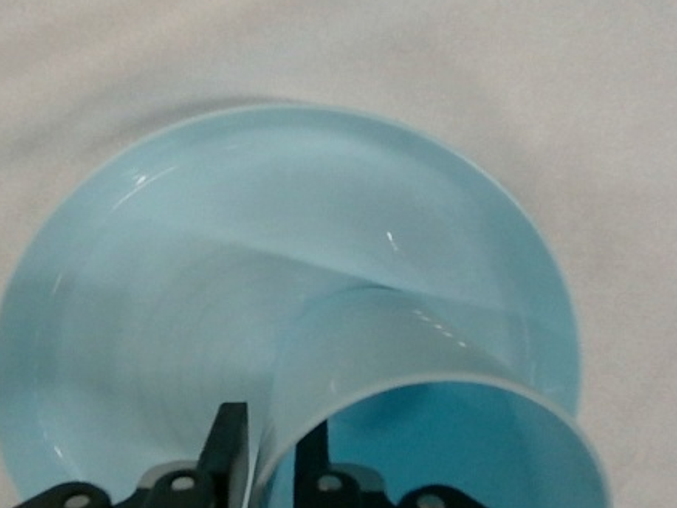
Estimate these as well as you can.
Camera-to-surface at 584,401 range in meters?
0.22 m.
For this image, determine the depth of the surface at 398,403. Answer in meters.
0.21 m.
What distance is the surface at 654,191 from the camera at in meters?
0.20 m.
